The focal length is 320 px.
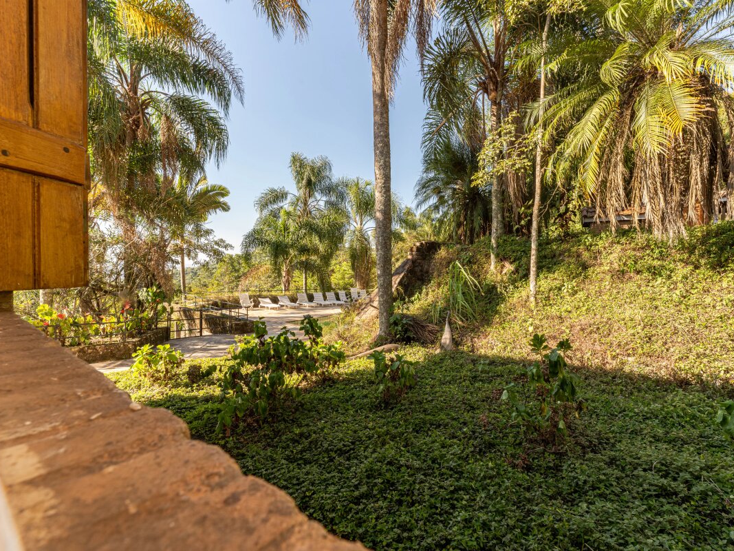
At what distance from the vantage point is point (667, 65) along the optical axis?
471cm

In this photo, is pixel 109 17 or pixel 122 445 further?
pixel 109 17

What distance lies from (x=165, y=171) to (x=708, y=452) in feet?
35.9

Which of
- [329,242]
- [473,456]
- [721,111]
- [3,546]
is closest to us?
[3,546]

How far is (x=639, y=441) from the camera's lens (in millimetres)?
2719

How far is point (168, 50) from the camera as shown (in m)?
7.97

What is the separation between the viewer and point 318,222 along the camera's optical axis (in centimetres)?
1943

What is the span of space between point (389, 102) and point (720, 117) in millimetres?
6956

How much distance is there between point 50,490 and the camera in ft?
1.59

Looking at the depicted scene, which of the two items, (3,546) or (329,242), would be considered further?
(329,242)

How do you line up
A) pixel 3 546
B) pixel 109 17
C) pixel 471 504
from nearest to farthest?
pixel 3 546
pixel 471 504
pixel 109 17

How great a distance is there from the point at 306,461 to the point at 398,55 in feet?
23.1

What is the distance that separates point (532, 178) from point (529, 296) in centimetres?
382

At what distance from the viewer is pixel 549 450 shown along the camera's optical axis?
2.60 metres

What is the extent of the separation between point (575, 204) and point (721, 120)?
3.16 meters

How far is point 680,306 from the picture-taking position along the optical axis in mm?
5342

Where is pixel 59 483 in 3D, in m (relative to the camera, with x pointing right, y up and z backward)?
(-0.45, -0.31, -0.50)

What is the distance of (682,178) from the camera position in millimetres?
5863

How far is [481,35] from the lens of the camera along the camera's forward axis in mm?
7444

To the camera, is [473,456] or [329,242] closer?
[473,456]

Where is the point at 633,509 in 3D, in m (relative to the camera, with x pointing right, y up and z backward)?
(1.73, -1.51, -1.95)

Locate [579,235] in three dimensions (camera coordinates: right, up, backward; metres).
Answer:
(5.73, 1.06, -8.17)

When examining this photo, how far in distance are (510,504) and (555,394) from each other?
975mm
